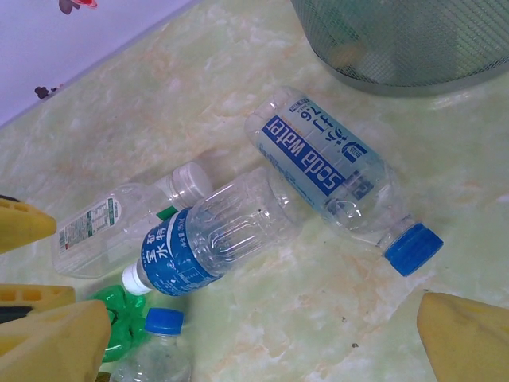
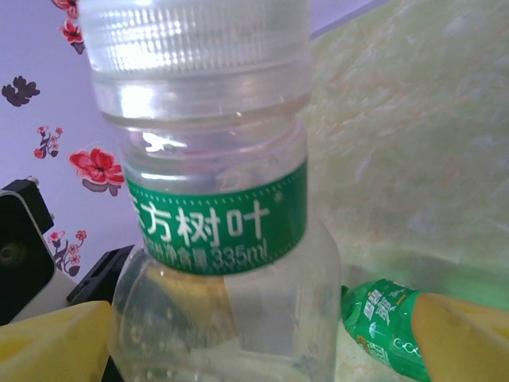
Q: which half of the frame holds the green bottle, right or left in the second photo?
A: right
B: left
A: A
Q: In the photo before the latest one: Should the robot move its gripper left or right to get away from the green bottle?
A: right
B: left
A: A
